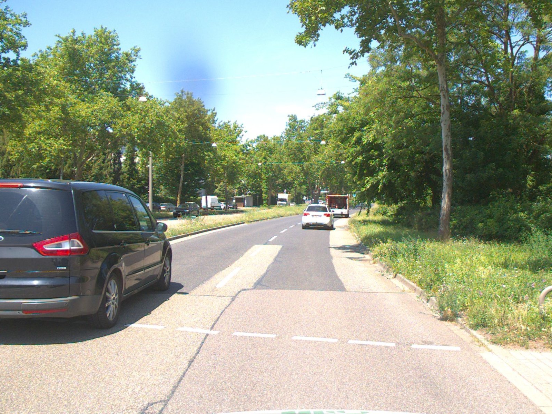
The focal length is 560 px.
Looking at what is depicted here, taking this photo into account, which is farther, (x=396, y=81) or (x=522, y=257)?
(x=396, y=81)

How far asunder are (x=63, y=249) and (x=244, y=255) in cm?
994

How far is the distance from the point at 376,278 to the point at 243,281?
2.67m

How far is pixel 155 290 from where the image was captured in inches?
338

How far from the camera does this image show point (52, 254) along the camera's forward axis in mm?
5199

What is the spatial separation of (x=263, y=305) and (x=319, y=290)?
165 cm

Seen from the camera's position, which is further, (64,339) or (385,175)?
(385,175)

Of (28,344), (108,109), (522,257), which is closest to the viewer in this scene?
(28,344)

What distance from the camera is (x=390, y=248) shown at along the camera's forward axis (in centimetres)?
1279

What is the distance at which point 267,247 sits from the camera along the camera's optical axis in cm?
1755

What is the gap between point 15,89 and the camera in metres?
31.0

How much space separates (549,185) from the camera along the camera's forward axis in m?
23.7

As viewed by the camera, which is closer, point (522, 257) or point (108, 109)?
point (522, 257)

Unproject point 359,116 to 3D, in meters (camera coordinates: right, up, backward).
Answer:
(4.36, 4.50, -28.92)

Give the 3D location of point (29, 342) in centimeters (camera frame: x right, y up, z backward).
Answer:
(-229, -119, -525)

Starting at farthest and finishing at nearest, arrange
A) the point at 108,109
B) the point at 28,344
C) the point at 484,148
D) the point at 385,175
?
the point at 108,109 > the point at 385,175 > the point at 484,148 > the point at 28,344

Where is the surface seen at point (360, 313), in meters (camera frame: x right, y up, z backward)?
(1.13, -1.35, -7.41)

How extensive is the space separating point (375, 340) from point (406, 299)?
2.82m

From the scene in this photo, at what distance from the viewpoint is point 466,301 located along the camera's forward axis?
7.03m

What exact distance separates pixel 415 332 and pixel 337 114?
27584mm

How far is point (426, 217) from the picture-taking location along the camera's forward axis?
2518 centimetres

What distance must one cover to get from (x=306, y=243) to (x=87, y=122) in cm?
3274

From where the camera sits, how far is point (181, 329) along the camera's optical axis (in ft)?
21.1
